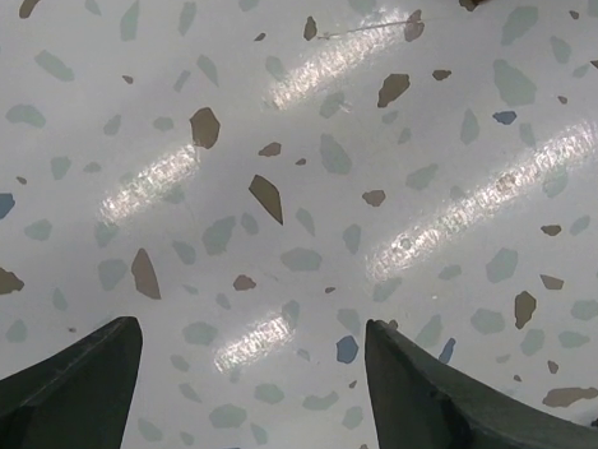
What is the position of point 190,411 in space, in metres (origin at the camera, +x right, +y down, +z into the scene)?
(-0.059, 0.102, 0.265)

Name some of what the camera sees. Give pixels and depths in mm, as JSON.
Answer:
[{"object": "table", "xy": [245, 126], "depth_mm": 240}]

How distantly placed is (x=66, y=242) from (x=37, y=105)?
0.068 m

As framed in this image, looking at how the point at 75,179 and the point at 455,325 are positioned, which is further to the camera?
the point at 455,325

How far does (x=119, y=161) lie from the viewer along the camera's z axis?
239 millimetres

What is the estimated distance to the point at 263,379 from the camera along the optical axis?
26.4cm

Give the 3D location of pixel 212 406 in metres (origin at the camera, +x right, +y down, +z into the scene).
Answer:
(-0.047, 0.099, 0.265)

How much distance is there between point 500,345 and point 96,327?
0.705 ft

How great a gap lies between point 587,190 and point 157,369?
0.240 m

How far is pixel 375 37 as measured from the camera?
0.774ft

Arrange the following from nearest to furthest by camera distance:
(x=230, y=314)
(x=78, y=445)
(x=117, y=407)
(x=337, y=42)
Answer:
1. (x=78, y=445)
2. (x=117, y=407)
3. (x=337, y=42)
4. (x=230, y=314)

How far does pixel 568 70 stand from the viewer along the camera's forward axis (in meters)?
0.244

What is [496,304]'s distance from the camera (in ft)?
0.865

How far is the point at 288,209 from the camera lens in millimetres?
248

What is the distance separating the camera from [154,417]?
26.5 centimetres

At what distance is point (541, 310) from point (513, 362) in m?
0.032

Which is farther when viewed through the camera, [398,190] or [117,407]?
[398,190]

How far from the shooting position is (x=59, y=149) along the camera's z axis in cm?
23.6
